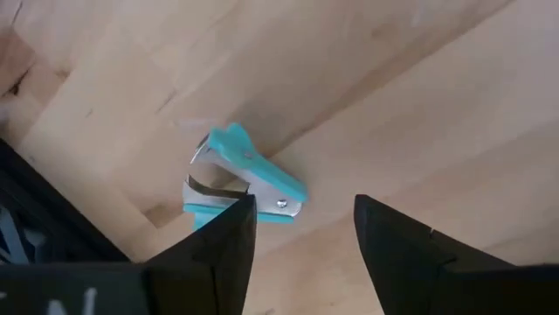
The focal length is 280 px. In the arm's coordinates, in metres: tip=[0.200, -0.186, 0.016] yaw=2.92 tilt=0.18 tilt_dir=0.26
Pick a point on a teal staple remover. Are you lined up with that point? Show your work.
Teal staple remover: pixel (247, 178)
Going straight down, the gripper lands at: (313, 170)
Offset right in the image ~ -0.029 m
Offset up in the image ~ 0.002 m
Image right, in the arm's axes = (cos(yaw), sin(yaw)) = (cos(2.92), sin(2.92)) = (-0.976, 0.220)
Image up, in the arm's axes = (-sin(yaw), cos(yaw)) = (-0.220, -0.976)
Move = offset right * image right + offset up * image up = -0.029 * (-0.976, 0.220) + 0.002 * (-0.220, -0.976) = (0.028, -0.008) m
Target = tip + move = (0.200, -0.186) + (0.028, -0.008) = (0.228, -0.194) m
Length of the move = sqrt(0.028**2 + (-0.008)**2) = 0.029 m
Lined up (within 0.02 m)? 0.029 >= 0.02, so no
